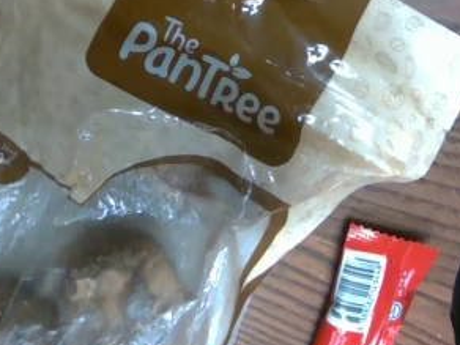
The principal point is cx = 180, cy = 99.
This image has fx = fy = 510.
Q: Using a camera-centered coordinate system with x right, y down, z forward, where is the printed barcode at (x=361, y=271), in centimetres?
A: (6.8, 6.4, 18.9)
